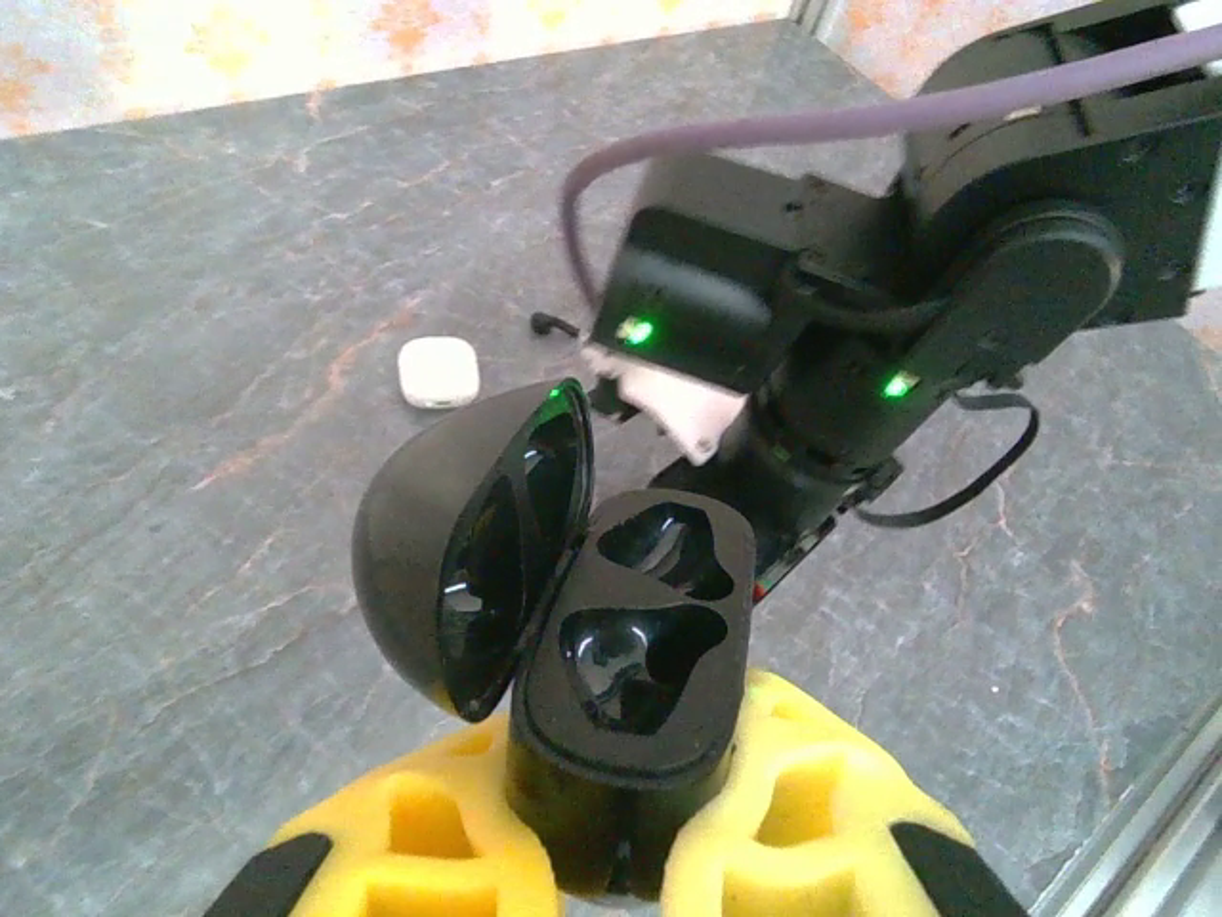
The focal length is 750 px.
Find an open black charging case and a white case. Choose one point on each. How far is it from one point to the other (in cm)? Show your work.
Open black charging case: pixel (632, 650), depth ≈ 7.8 cm
White case: pixel (436, 367), depth ≈ 43.2 cm
Difference in the image plane ≈ 12.2 cm
Depth difference = 43.2 − 7.8 = 35.4 cm
Distance = √(difference in the image plane² + depth difference²) = √(12.2² + 35.4²) = 37.4 cm
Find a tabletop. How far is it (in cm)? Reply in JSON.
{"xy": [230, 232], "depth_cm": 48.5}
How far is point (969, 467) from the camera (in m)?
0.497
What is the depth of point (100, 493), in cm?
36.9
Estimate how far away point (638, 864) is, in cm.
6.6
